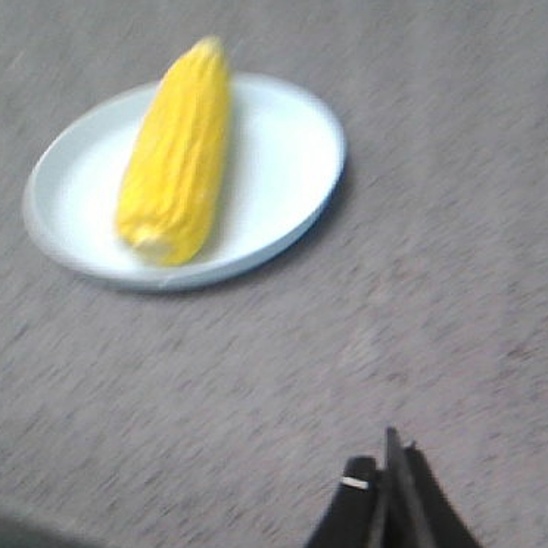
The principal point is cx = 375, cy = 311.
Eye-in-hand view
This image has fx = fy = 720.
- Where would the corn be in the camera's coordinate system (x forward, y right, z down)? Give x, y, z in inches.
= (15.1, -4.2, -2.7)
